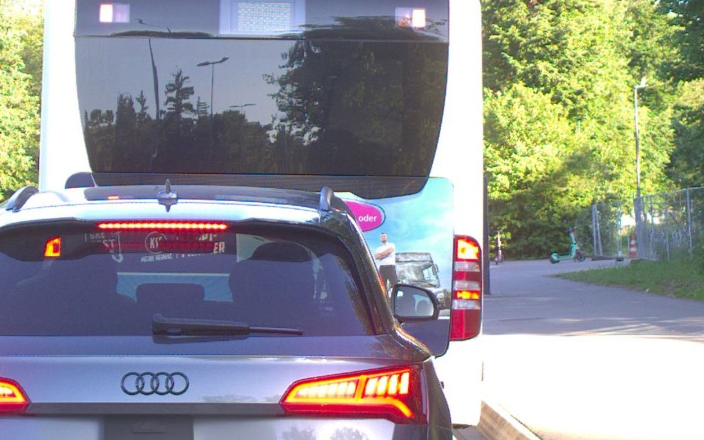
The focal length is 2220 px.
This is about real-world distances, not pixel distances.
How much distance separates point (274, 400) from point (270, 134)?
5855 mm

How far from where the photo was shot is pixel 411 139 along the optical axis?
12425 millimetres

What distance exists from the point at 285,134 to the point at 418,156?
0.75 metres

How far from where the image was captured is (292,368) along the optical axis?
21.7 feet

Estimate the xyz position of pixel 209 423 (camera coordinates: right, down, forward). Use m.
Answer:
(-0.42, 0.60, 6.54)

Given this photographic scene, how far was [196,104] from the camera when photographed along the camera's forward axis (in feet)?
40.5

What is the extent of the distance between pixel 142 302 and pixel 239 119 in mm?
5693

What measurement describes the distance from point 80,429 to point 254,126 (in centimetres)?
590

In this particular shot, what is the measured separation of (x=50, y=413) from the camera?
21.5 feet

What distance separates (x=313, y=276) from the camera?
22.4ft

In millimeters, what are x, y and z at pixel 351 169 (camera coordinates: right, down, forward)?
(-4, -279, 12300)

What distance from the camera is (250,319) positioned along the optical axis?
715 cm

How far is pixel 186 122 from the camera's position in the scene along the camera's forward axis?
12332 mm

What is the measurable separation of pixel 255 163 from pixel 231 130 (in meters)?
0.23

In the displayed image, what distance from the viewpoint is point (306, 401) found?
6.59 metres

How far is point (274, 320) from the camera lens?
6610 millimetres

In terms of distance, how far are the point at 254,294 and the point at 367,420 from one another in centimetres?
53

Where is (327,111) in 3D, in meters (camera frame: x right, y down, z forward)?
(-0.13, -0.60, 12.33)
